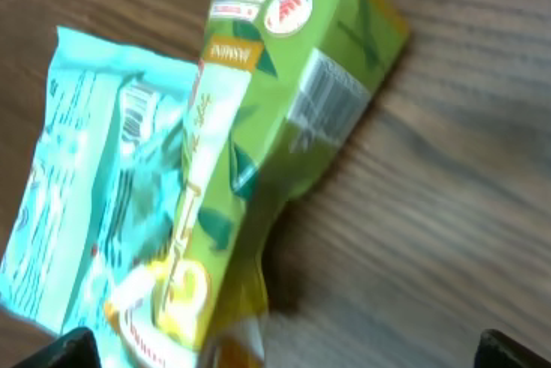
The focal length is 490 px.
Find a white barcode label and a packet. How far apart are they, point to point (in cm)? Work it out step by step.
White barcode label: at (334, 98), depth ≈ 13.5 cm
Packet: at (307, 33), depth ≈ 12.5 cm
Gap in the image plane ≈ 1.7 cm
Depth gap = 13.5 - 12.5 = 1.0 cm
Total distance = √(gap in the image plane² + depth gap²) = √(1.7² + 1.0²) = 2.0 cm
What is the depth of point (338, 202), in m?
0.178
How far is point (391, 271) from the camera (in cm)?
17.0
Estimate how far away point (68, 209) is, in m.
0.191
